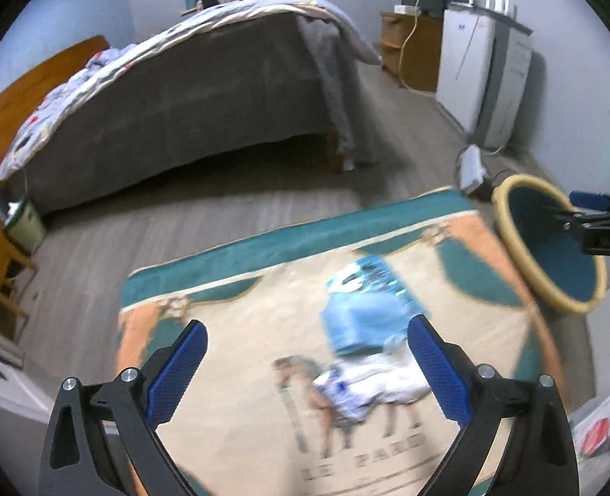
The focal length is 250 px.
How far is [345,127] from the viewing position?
51.9cm

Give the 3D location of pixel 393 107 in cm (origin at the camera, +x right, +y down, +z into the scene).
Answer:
(42.3, -68.0, 101.9)

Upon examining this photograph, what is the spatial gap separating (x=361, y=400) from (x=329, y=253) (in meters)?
0.160

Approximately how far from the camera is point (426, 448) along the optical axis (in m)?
0.153

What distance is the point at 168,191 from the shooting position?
2.576 ft

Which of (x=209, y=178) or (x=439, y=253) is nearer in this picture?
(x=439, y=253)

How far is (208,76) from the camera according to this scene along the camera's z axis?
0.486m

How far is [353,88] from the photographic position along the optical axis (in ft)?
1.652

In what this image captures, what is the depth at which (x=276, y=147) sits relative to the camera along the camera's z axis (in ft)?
2.796

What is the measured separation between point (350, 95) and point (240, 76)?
0.888 feet

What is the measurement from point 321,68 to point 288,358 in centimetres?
54.0

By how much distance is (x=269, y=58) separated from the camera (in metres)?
0.458

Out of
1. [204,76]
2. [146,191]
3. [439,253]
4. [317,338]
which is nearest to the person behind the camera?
[317,338]

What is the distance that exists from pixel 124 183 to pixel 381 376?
3.217 ft

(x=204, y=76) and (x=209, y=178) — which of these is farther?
(x=209, y=178)

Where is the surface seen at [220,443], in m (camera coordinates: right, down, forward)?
(-0.082, 0.186, 0.176)

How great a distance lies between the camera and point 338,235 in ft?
0.948

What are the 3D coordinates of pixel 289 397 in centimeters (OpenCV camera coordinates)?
(-1.5, 13.9, 20.4)

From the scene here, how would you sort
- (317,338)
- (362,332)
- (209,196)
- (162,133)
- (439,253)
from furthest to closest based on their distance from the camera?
1. (209,196)
2. (162,133)
3. (439,253)
4. (317,338)
5. (362,332)

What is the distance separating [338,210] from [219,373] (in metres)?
0.509

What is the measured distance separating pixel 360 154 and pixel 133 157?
0.736 meters

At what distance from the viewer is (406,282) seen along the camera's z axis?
25.4cm

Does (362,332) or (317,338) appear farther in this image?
(317,338)
